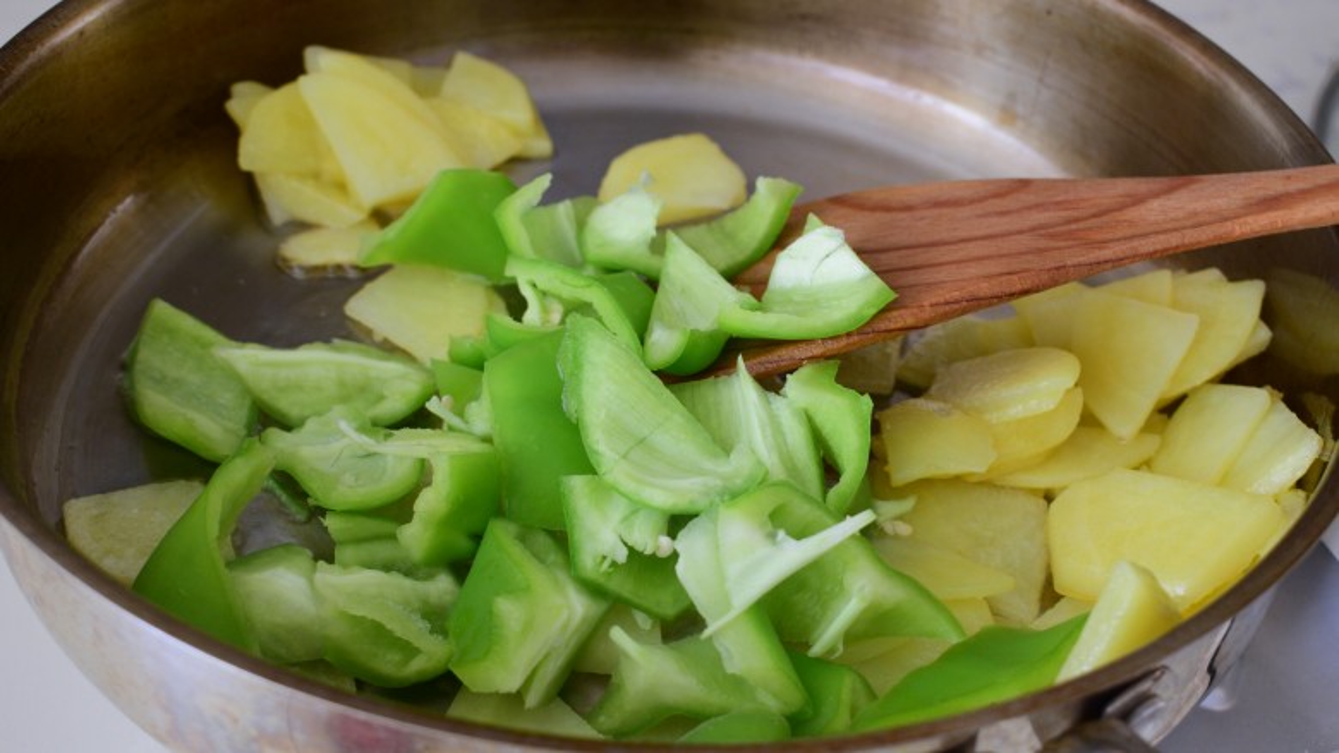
How much distance separates the camera from the green pepper strip at (201, 551)? Roughly is fine.
=> 18 inches
Between the pale yellow potato slice at (1156, 534) and the green pepper strip at (201, 551), what's the distance? Roughly is fine.
=> 7 inches
Distance of the pale yellow potato slice at (1156, 534) from the lens? Roughly is fine.
=> 19 inches
